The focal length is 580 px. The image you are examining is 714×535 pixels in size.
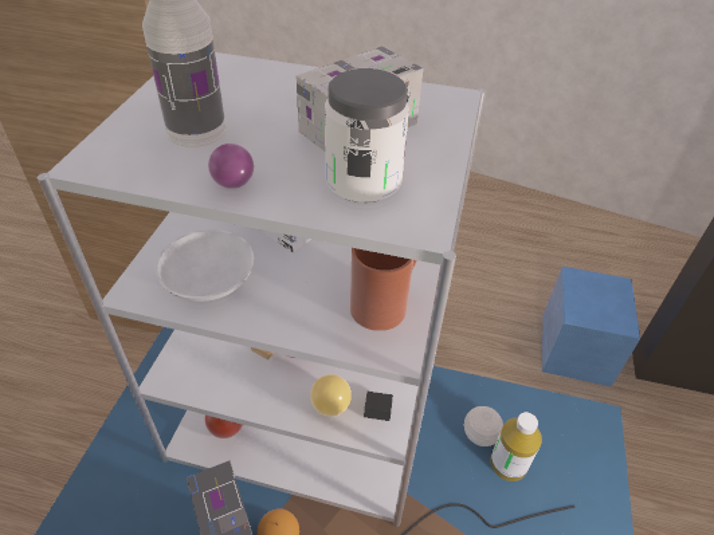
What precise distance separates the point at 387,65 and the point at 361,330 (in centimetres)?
30.1

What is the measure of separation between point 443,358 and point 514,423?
131.0 cm

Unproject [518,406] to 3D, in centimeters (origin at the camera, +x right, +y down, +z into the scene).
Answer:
(29.8, 25.6, 107.6)

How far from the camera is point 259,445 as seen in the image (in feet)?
3.251

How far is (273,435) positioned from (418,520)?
0.277 m

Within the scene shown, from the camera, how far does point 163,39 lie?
517 mm

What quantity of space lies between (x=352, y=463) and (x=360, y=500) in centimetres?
6.3

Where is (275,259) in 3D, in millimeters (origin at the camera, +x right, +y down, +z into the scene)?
(-107, -11, 760)

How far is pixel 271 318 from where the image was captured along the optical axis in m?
0.690

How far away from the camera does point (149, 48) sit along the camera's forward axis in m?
0.534

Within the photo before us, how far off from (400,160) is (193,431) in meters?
0.694

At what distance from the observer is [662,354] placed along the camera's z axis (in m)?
2.060

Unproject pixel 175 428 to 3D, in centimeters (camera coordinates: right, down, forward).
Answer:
(-32.1, 28.3, 102.4)

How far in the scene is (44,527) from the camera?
902 mm

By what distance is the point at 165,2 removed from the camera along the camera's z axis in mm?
506

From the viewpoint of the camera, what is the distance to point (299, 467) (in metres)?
0.967

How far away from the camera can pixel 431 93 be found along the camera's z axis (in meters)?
0.695
